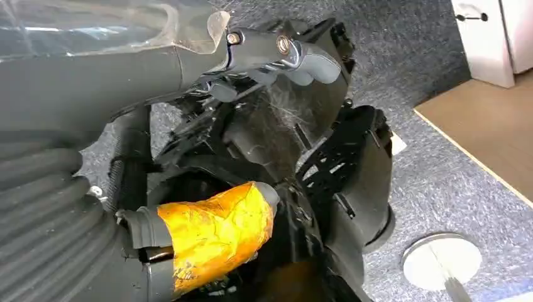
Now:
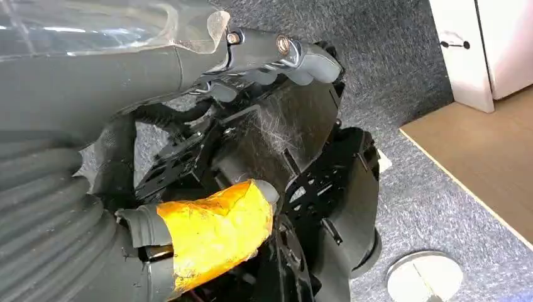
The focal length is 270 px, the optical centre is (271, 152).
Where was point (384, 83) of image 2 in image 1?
[397, 63]
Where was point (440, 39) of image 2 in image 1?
[456, 12]
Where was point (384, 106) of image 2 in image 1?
[398, 86]
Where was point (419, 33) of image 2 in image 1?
[433, 7]
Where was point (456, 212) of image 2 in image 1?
[474, 193]
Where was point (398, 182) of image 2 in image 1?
[413, 164]
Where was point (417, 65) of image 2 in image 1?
[431, 42]
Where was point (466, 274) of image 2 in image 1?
[485, 257]
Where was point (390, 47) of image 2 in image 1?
[402, 24]
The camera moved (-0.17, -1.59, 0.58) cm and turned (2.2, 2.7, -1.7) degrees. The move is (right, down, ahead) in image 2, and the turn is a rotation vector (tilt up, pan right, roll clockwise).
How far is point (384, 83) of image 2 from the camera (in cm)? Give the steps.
Same point in image 1: (397, 63)
Lens distortion: small
With the camera's turn undone = (397, 63) rotated by (-2.2, -2.7, 1.7) degrees = (383, 79)
Parallax in y = 79 - 83 = -4 px, too small to triangulate
Depth by eye: about 84.7 cm
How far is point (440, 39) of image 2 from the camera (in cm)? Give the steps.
Same point in image 1: (456, 12)
Lens distortion: small
With the camera's turn undone = (456, 12) rotated by (-2.2, -2.7, 1.7) degrees = (438, 34)
Parallax in y = 34 - 39 = -5 px, too small to triangulate
Depth by eye: about 77.6 cm
